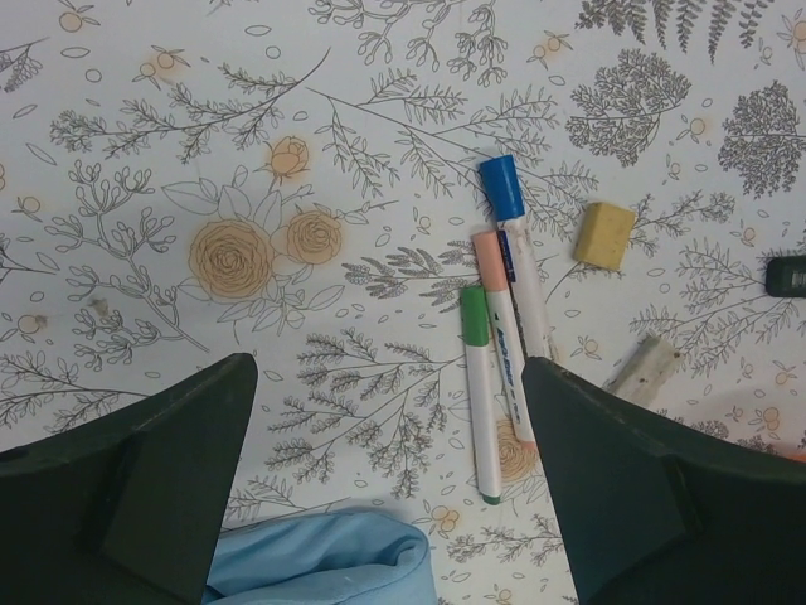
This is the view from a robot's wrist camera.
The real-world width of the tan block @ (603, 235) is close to 2.6 centimetres.
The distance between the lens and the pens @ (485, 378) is 26.1 centimetres.
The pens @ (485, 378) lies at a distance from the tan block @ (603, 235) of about 9.7 centimetres.
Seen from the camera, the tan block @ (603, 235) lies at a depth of 25.7 centimetres.
